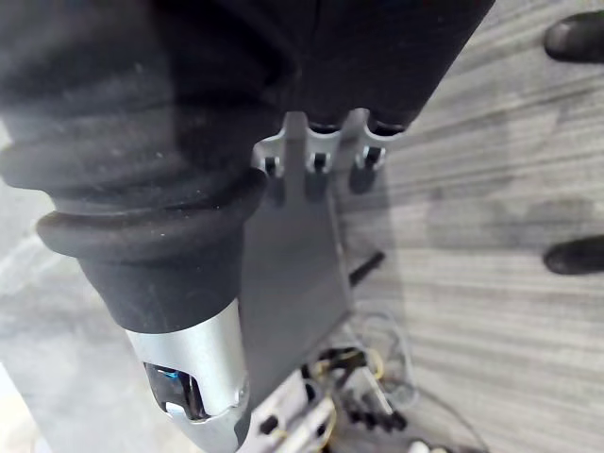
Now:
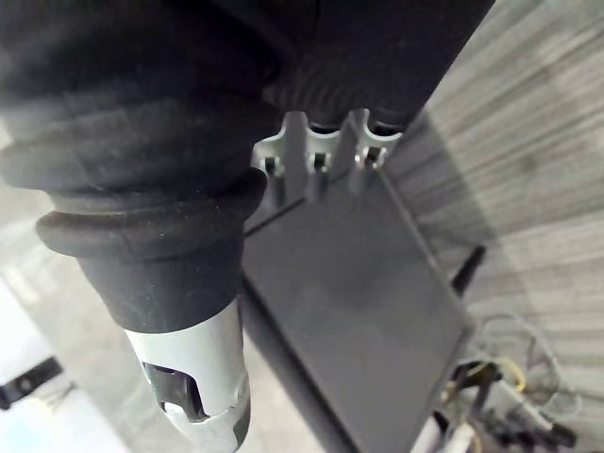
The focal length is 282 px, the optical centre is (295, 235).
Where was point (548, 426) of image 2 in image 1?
[389, 411]
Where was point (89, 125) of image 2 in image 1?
on the gripper
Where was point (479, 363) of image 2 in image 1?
[353, 350]
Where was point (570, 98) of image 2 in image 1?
[482, 152]
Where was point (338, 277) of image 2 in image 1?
[249, 239]
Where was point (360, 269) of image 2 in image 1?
[271, 237]
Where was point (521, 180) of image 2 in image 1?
[427, 207]
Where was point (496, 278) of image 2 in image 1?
[386, 283]
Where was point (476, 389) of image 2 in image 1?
[343, 370]
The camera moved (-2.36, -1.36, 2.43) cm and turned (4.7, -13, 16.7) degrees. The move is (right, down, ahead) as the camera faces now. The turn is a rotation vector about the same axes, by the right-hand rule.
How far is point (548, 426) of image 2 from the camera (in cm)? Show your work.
Same point in image 1: (389, 411)
Lens distortion: too large to triangulate
Estimated depth ≈ 72.5 cm
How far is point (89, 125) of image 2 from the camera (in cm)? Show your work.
Same point in image 1: it moves with the camera, so can't triangulate
Estimated depth ≈ 4.0 cm
